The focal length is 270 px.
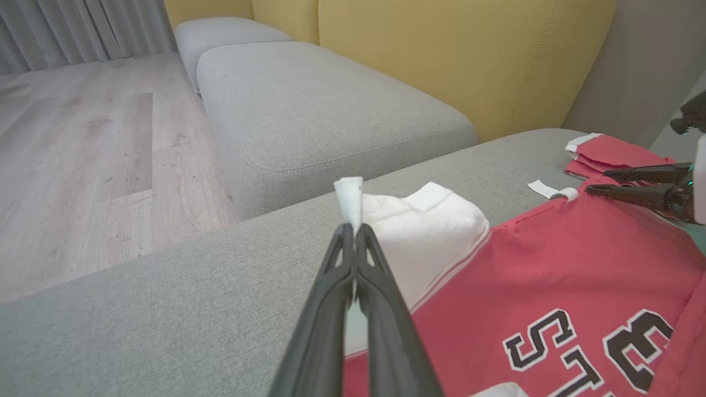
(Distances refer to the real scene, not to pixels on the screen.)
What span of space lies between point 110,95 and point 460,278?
90.67 inches

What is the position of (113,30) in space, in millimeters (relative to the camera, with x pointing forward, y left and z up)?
(2300, 2169, 1638)

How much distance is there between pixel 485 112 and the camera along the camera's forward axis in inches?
27.07

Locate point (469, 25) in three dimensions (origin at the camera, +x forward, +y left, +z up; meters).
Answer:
(0.653, -0.288, 0.461)

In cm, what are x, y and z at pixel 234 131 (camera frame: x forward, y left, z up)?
(56.0, 24.7, 16.5)

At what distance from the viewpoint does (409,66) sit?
2.821ft

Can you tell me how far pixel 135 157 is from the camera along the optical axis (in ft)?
3.577

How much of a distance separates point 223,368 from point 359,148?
413mm

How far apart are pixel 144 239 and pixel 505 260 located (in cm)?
90.6

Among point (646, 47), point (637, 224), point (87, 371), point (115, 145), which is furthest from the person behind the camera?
point (115, 145)

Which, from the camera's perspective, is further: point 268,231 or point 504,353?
point 268,231

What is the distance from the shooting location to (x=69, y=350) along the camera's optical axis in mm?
188

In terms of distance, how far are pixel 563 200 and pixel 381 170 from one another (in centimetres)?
30.0

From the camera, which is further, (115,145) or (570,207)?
(115,145)

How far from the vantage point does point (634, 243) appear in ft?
0.835

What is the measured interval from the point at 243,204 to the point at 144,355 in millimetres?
348

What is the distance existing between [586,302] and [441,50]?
0.745m

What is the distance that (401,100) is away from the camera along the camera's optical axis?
0.647 m

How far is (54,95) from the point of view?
166.1 cm

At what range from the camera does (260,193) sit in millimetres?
468

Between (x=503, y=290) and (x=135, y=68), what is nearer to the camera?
(x=503, y=290)

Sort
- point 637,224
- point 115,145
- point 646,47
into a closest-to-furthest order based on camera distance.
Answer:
point 637,224 < point 646,47 < point 115,145

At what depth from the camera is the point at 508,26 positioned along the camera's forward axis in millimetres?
577
